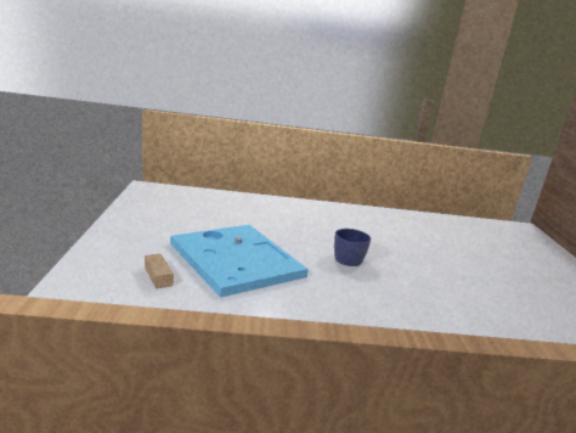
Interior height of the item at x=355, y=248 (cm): 5
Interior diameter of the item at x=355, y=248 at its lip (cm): 6
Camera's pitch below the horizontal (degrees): 21
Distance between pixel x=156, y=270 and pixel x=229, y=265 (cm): 12
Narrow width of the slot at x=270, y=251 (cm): 3
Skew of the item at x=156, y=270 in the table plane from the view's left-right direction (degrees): 62
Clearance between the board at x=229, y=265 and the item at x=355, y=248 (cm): 9
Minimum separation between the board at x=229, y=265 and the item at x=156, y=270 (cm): 5
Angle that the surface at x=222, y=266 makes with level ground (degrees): 0
